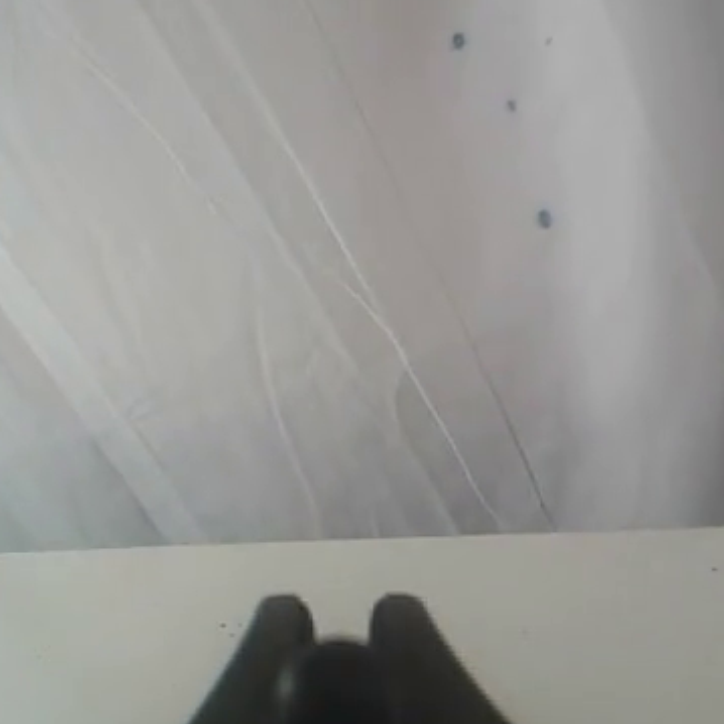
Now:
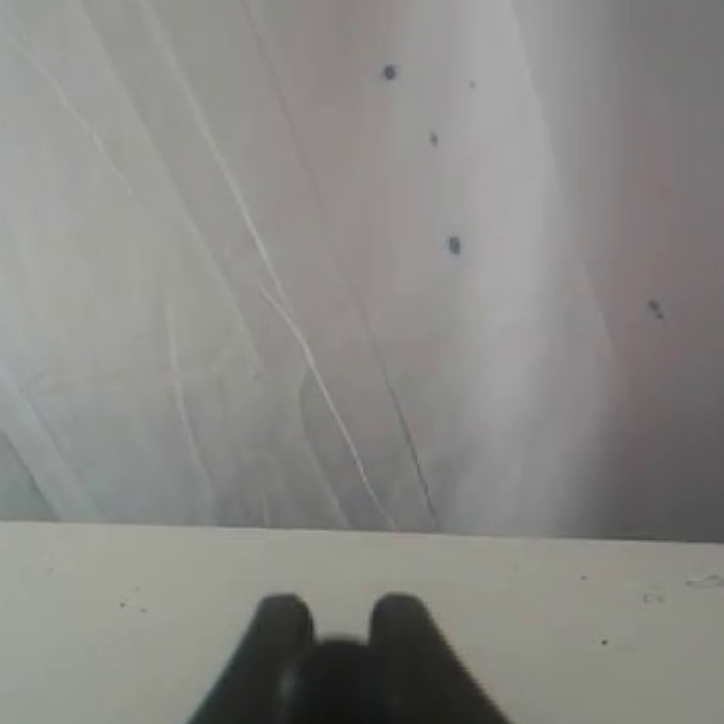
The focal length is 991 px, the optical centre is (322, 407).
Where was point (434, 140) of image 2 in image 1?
[513, 108]
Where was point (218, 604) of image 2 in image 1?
hidden
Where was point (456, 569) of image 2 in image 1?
[573, 568]
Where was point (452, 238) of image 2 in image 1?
[541, 212]
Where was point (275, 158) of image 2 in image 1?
[349, 149]
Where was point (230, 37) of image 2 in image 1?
[294, 28]
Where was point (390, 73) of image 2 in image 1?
[458, 41]
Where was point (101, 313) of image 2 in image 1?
[192, 331]
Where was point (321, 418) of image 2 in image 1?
[420, 420]
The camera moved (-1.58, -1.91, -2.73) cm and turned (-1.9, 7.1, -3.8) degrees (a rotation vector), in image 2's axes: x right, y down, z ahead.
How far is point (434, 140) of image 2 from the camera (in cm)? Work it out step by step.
In image 1: (513, 108)
Lens distortion: small
Without the rotation = (513, 108) rotated by (1.9, -7.1, 3.8) degrees = (410, 87)
Shift in y = 87 - 140 = -53 px
Pixels from centre = 87 - 407 = -320 px
Depth = (focal length * move down - pixels from centre * move ahead) / shift = (991 * (-1.91) - (-320) * (-2.73)) / (-53) = (-1892.81 - 873.6) / (-53) = -2766.41 / (-53) = 52.2 cm
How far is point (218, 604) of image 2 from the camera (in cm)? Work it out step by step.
In image 1: hidden, so can't triangulate
Depth ~ 61.6 cm
